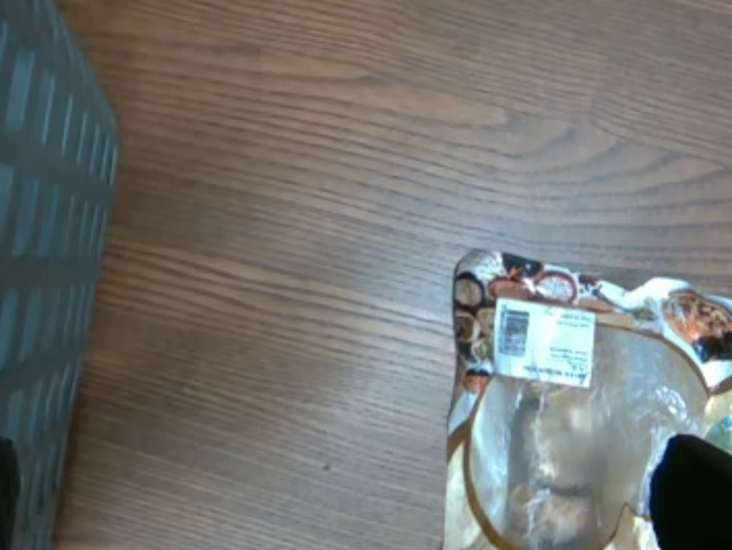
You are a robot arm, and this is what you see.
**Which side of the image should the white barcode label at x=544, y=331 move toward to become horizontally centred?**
left

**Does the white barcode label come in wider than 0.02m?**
yes

